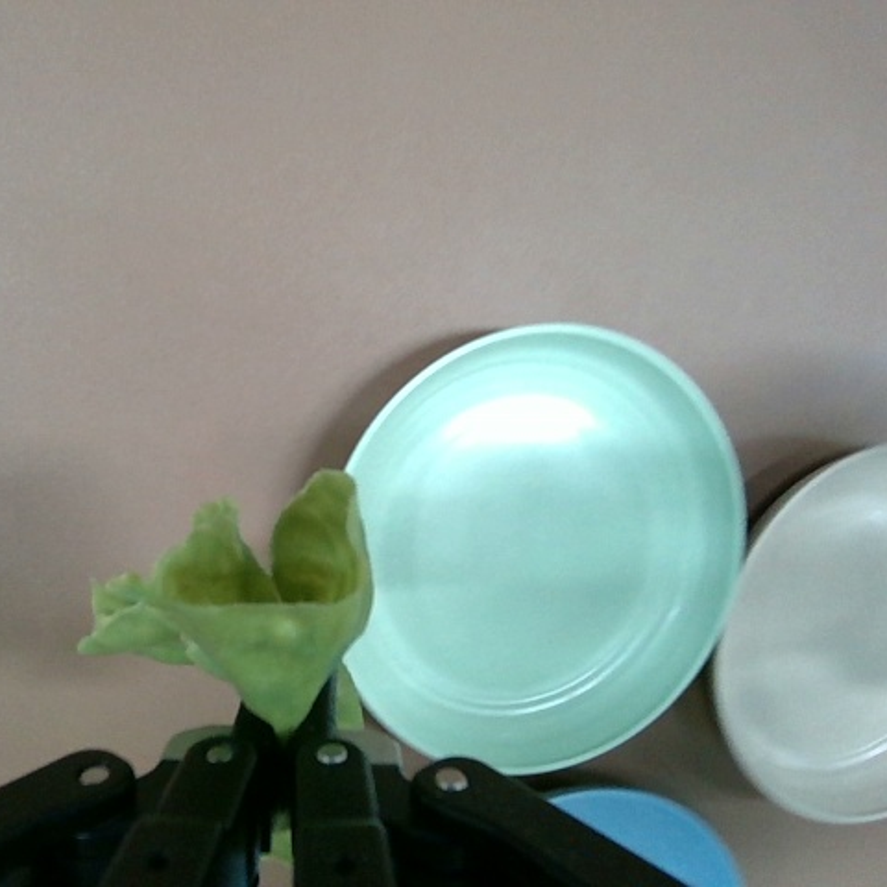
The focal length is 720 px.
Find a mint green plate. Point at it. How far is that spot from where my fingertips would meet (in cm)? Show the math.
Where the fingertips would meet: at (293, 722), depth ≈ 16.4 cm
Mint green plate: at (551, 488), depth ≈ 31.8 cm
Forward = object depth - fingertip depth = 31.8 - 16.4 = 15.4 cm
Right of the fingertips ≈ 10.5 cm
Down from the fingertips ≈ -4.6 cm
Total distance = sqrt(forward^2 + right^2 + down^2) = sqrt(15.4^2 + 10.5^2 + (-4.6)^2) = 19.2 cm
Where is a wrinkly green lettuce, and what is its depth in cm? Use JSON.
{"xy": [272, 632], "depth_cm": 12.3}
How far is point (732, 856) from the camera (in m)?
0.381
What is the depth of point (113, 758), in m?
0.117
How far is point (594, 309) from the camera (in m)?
0.320
